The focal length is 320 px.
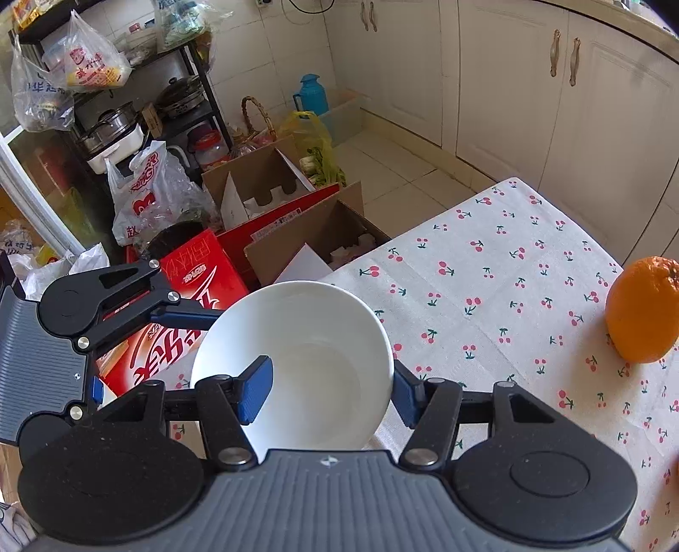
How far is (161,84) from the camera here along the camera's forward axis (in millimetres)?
1039

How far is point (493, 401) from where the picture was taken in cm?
8.2

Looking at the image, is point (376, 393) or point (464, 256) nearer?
point (376, 393)

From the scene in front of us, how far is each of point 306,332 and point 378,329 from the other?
0.043 metres

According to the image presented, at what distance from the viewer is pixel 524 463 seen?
48 mm

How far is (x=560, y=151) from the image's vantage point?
0.661 meters

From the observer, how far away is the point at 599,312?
0.208 meters

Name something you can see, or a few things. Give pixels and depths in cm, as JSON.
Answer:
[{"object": "bowl", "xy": [305, 365], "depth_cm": 16.3}]

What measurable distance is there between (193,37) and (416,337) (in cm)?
109.0

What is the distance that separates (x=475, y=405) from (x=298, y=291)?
0.104 m

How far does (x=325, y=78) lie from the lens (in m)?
1.425

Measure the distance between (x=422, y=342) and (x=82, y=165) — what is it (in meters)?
1.277

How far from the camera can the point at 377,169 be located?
4.218 feet

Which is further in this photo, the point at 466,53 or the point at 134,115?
the point at 134,115

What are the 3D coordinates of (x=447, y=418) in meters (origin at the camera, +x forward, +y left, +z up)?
(0.073, -0.030, -0.033)

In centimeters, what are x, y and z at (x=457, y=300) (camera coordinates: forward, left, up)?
(24.4, -10.5, -0.7)

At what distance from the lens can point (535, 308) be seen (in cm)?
22.5

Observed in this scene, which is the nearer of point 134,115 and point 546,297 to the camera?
point 546,297
